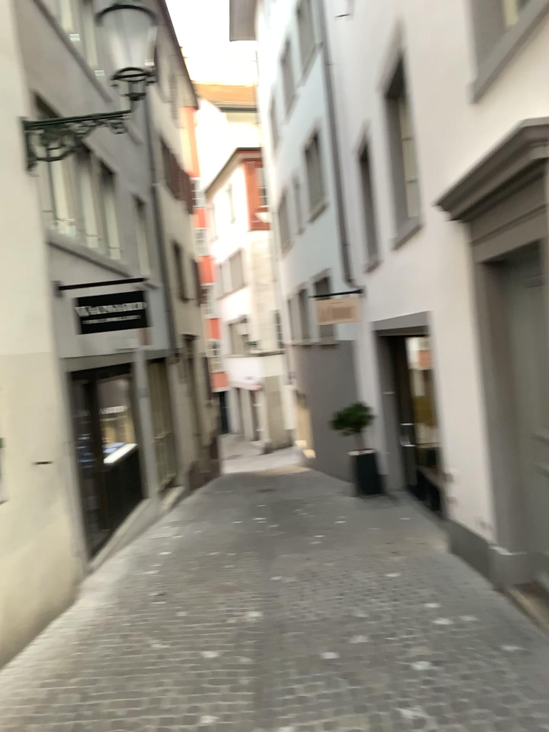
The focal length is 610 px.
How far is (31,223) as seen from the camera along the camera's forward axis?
4.87 meters

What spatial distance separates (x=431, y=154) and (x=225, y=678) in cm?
397

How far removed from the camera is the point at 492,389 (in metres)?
4.38

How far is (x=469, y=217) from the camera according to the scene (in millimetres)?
4336

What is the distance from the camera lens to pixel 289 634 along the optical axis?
4.08m

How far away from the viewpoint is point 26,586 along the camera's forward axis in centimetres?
424

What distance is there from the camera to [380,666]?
137 inches

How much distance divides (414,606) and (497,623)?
0.62m

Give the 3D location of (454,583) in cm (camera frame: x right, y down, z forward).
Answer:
(138, 169, 473)

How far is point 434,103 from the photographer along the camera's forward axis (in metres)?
4.62

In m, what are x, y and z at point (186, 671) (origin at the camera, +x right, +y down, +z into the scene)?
(-0.53, 1.83, 3.65)

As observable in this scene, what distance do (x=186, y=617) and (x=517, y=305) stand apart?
3257 mm

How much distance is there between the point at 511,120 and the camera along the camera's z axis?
334cm

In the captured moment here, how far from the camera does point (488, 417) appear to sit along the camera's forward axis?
14.4 feet

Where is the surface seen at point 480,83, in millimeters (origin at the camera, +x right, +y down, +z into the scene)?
(1271, -1744, 3805)
